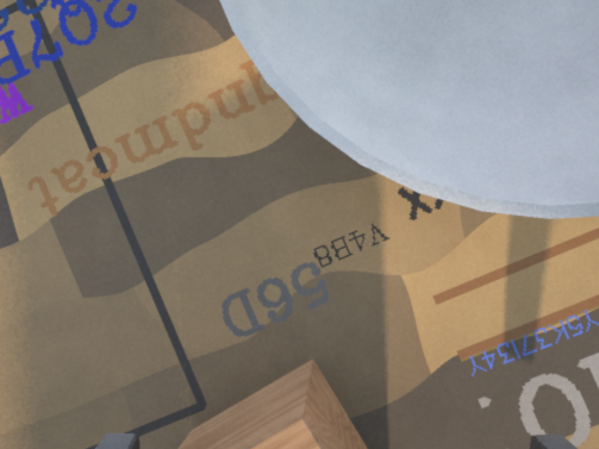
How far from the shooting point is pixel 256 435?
108mm

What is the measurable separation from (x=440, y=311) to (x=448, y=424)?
3.6 cm

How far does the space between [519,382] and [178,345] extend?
0.110 metres

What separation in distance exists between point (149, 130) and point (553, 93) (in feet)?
0.413

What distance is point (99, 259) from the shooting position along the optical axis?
0.156 meters

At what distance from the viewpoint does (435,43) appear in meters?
0.145

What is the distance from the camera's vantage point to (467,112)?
139 millimetres

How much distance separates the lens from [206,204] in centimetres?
15.4

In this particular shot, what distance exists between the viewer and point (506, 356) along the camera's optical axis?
14.6 cm

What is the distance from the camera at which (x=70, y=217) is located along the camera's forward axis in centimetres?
15.7

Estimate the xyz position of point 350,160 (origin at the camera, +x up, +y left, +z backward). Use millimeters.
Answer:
(21, -16, -150)

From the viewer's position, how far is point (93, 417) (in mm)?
155

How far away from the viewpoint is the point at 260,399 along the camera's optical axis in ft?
0.453

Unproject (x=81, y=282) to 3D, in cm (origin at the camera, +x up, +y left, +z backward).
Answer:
(-2.0, 7.4, -15.6)

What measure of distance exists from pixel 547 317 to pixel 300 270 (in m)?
0.078

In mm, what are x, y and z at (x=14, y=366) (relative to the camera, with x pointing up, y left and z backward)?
(-49, 98, -158)
